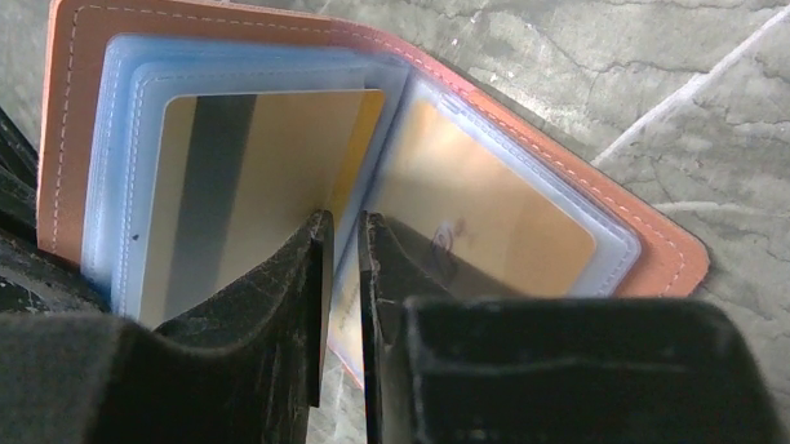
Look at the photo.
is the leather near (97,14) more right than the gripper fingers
No
